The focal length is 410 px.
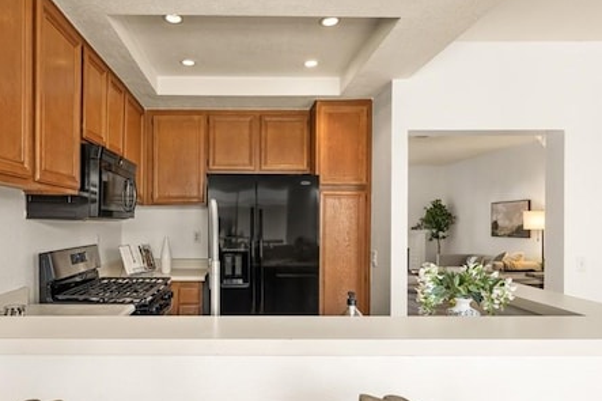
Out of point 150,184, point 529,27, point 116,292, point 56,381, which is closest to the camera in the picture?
point 56,381

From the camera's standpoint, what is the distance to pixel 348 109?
11.9 feet

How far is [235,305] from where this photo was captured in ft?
11.1

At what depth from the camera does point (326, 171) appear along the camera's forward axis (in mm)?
3636

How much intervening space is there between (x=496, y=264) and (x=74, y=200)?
5.91 meters

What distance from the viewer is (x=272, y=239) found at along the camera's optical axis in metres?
3.44

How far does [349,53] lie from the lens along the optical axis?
3.05 m

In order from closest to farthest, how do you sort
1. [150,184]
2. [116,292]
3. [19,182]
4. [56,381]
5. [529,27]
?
[56,381] < [19,182] < [116,292] < [529,27] < [150,184]

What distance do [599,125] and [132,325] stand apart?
11.2 feet

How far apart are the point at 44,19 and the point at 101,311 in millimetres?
1360

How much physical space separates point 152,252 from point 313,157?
73.8 inches

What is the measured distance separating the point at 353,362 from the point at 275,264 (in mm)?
2386

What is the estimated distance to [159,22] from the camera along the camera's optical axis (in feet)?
8.22

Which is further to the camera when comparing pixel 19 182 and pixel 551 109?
pixel 551 109

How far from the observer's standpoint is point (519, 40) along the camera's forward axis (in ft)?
10.3

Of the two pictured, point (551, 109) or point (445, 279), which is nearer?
point (445, 279)

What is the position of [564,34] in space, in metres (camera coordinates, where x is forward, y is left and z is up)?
(3.07, -1.75, 1.10)

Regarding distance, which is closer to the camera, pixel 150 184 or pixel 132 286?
pixel 132 286

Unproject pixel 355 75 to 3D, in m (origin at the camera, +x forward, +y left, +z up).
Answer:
(3.04, -0.37, 0.87)

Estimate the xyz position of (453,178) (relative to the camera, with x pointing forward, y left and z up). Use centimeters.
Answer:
(874, -302, 41)

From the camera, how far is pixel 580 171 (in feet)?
10.4

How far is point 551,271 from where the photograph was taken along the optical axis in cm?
325

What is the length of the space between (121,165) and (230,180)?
95 cm
